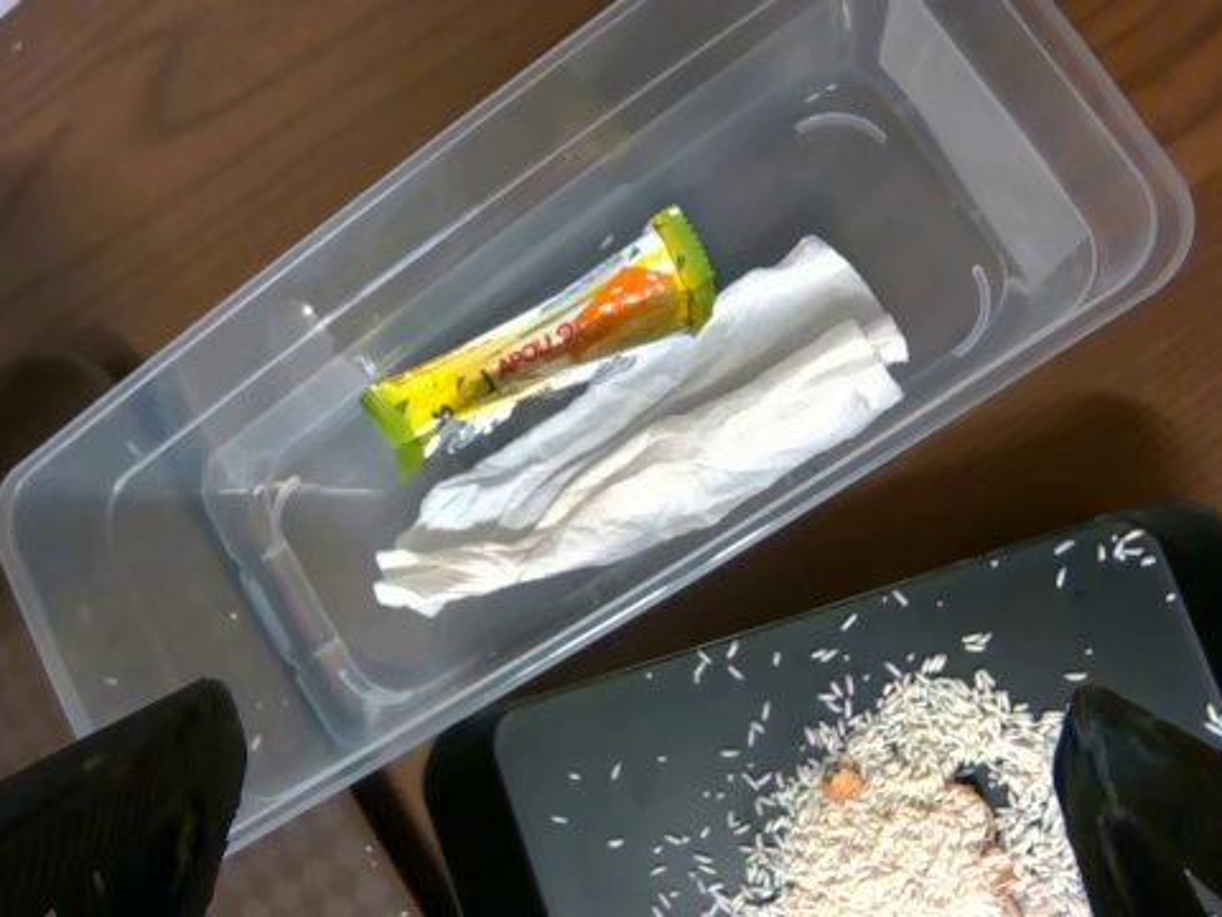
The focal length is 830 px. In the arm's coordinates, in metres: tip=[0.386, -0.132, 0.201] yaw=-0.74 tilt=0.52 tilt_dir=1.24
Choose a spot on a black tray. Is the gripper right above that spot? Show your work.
Black tray: pixel (1169, 625)
Spot straight below the gripper: (769, 575)
Gap right in the picture ≈ 0.130 m
Gap up in the picture ≈ -0.012 m
Picture right, in the arm's axes = (cos(yaw), sin(yaw)) = (cos(-0.74), sin(-0.74)) = (0.738, -0.674)
Picture up, in the arm's axes = (-sin(yaw), cos(yaw)) = (0.674, 0.738)
Move = gap right × picture right + gap up × picture up = 0.130 × (0.738, -0.674) + (-0.012) × (0.674, 0.738) = (0.088, -0.096) m
Goal = tip + move = (0.386, -0.132) + (0.088, -0.096) = (0.474, -0.228) m
Distance to move = √(0.088² + (-0.096)²) = 0.130 m
Lined up (within 0.02 m)? 0.130 ≥ 0.02, so no
